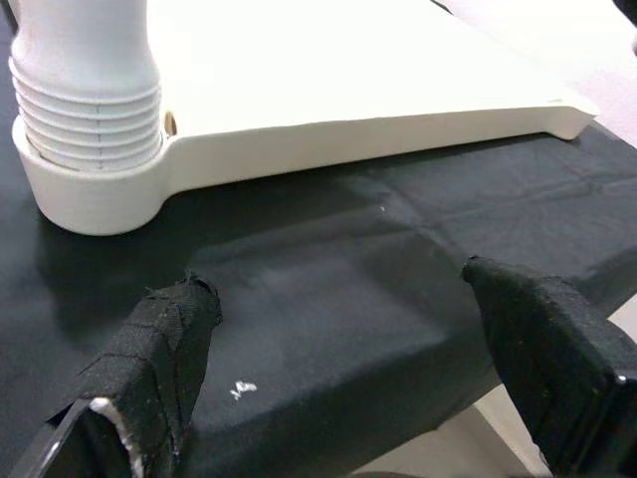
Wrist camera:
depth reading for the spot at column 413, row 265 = 235 mm
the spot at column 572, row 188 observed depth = 372 mm
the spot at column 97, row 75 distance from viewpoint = 142 mm
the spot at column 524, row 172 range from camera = 368 mm
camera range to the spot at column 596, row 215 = 346 mm
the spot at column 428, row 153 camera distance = 336 mm
